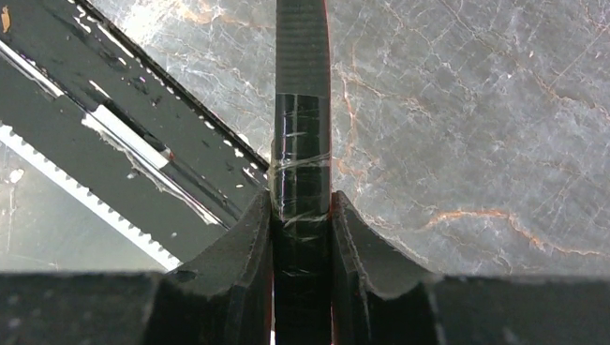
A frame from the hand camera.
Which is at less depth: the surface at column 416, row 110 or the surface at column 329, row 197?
The surface at column 329, row 197.

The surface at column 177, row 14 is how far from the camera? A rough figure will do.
30 cm.

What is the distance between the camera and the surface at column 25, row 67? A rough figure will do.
31 cm.

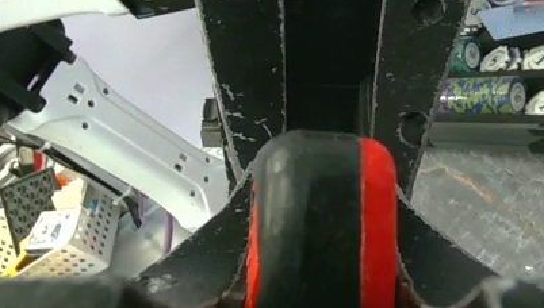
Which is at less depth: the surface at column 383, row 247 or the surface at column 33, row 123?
The surface at column 383, row 247.

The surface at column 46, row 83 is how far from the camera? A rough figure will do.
46 cm.

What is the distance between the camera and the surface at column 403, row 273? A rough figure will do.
8 cm.

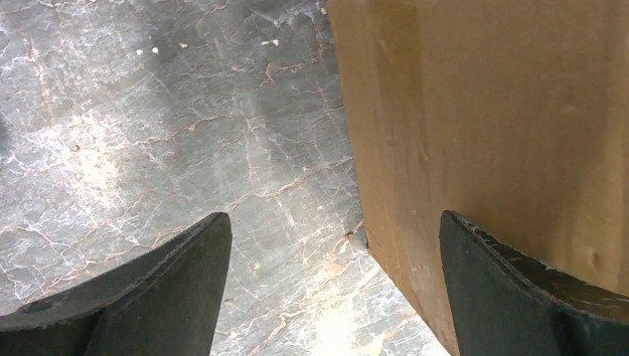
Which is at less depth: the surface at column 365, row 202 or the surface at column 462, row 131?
The surface at column 462, row 131.

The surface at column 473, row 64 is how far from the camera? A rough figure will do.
12 cm.

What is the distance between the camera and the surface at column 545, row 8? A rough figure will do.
9 cm.

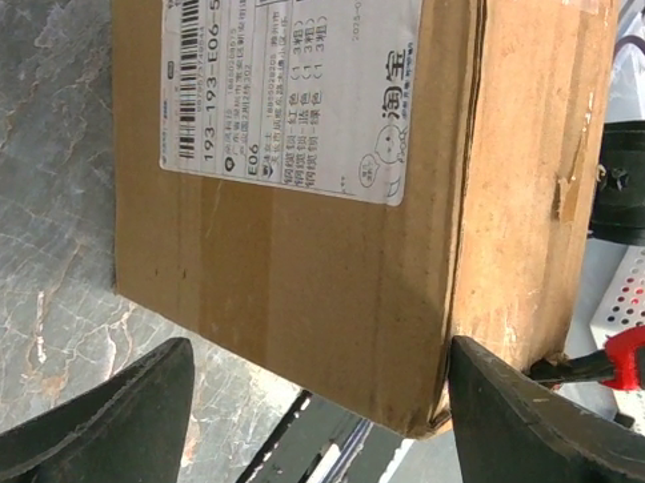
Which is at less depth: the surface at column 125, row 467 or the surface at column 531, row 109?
The surface at column 125, row 467.

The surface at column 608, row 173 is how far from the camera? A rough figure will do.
41 cm.

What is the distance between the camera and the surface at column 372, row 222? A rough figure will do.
14 cm.

